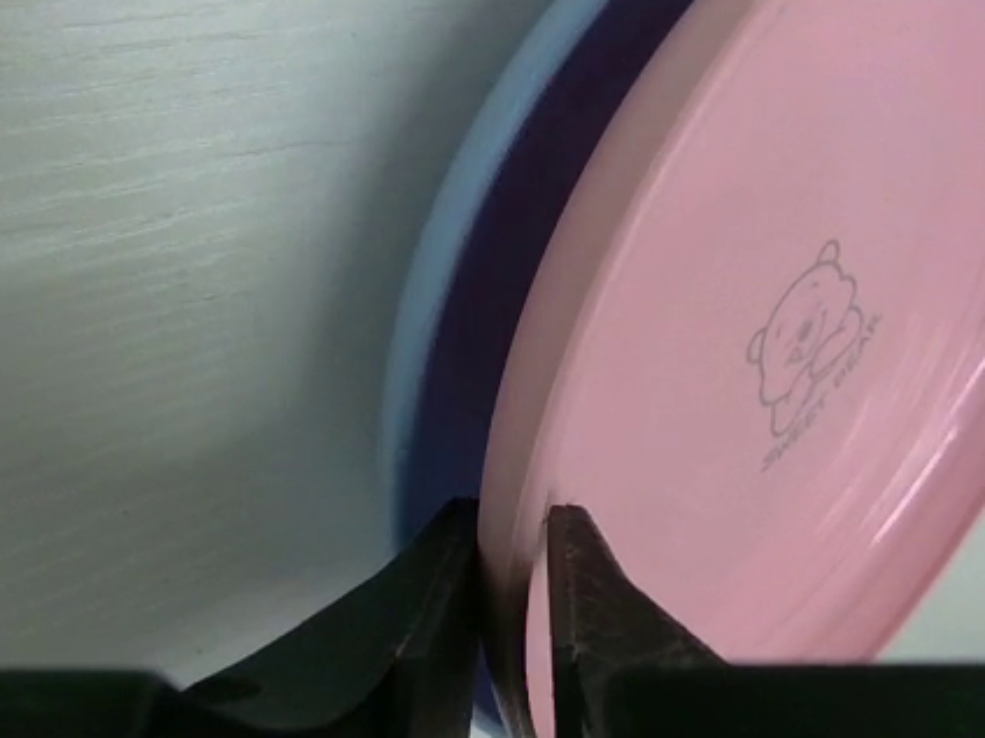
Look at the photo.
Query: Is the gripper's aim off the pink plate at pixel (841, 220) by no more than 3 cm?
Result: no
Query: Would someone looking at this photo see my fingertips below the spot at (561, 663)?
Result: No.
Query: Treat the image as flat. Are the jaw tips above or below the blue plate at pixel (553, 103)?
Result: In the image, the jaw tips are below the blue plate at pixel (553, 103).
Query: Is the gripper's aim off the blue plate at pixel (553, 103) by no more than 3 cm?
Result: no
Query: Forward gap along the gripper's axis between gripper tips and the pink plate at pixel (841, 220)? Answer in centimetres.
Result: That'd be 6.7 cm.
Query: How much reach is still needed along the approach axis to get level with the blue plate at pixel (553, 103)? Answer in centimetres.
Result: Looks like 3.6 cm.
